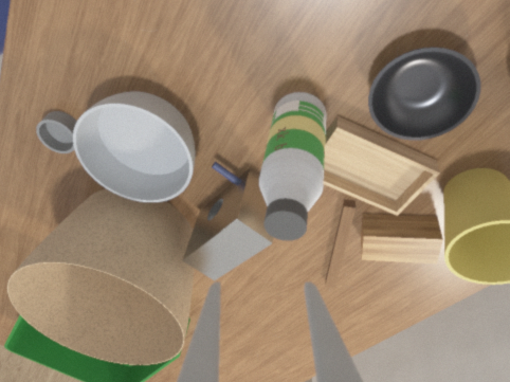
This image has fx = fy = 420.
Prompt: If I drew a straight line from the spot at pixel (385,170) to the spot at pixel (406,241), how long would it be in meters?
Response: approximately 0.080 m

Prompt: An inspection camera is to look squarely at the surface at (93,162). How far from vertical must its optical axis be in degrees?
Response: approximately 81 degrees

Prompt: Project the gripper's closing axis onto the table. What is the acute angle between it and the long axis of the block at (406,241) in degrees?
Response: approximately 9 degrees

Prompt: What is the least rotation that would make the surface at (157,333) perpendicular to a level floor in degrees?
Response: approximately 8 degrees

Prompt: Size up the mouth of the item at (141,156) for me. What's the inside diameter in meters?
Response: approximately 0.116 m

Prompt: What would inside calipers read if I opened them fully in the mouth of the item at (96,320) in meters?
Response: approximately 0.197 m

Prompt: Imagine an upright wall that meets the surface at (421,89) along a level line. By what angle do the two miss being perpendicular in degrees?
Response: approximately 0 degrees

